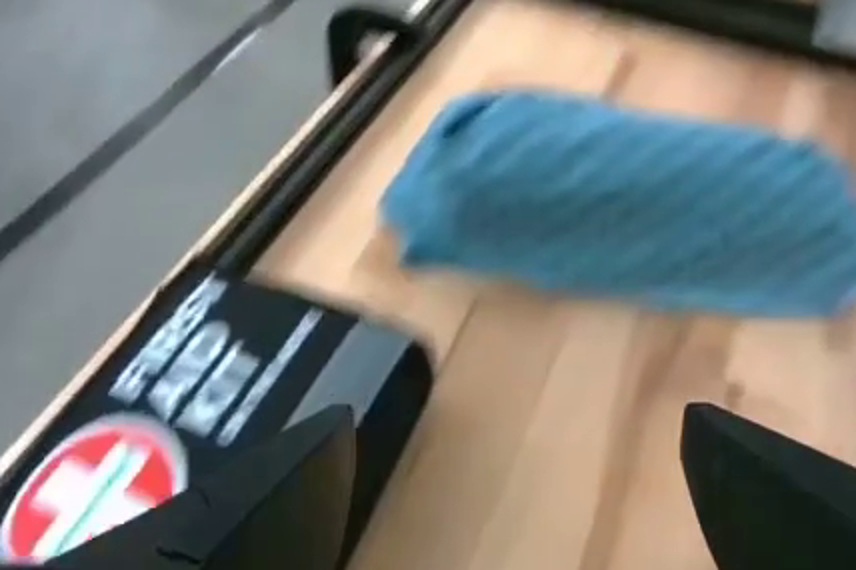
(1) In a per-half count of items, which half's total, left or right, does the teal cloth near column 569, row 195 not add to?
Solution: Left.
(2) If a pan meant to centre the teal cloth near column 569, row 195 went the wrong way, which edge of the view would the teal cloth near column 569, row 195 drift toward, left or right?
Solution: Right.
